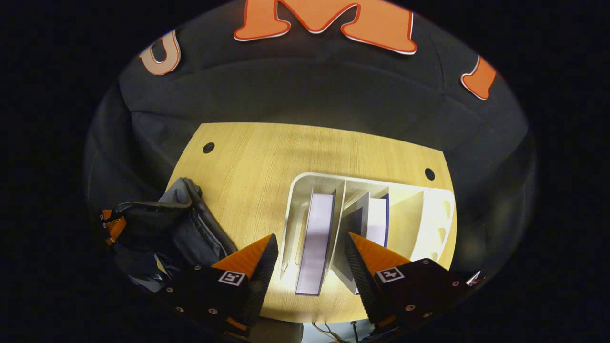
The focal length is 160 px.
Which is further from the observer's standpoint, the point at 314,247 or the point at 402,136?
the point at 402,136

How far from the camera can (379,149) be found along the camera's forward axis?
0.499 metres

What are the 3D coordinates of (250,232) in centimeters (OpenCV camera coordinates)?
(-15.2, 17.9, 37.9)

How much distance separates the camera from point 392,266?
0.239 feet

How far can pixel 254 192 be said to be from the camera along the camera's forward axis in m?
0.433

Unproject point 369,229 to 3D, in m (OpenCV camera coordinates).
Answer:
(0.077, 0.075, 0.165)

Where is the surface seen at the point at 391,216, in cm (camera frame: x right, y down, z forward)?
(22.1, 11.9, 33.9)

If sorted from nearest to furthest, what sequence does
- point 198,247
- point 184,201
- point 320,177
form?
point 320,177 → point 198,247 → point 184,201

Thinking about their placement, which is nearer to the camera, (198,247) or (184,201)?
(198,247)

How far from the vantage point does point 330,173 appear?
460 millimetres

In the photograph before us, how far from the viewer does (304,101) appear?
0.401m

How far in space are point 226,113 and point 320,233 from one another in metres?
0.579

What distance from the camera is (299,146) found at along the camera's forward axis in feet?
1.662

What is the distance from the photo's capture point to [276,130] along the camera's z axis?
1.776ft

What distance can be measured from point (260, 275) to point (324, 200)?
0.138 meters

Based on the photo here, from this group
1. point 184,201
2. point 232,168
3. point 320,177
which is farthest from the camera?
point 232,168

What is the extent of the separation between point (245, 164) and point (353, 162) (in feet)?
1.155

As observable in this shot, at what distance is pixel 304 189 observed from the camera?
300 millimetres

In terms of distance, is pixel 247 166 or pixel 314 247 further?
pixel 247 166

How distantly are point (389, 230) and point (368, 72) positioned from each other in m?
0.440

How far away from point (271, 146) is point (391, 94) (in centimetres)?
41.5

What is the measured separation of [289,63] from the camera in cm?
25.9

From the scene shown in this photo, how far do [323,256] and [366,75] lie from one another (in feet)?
1.317
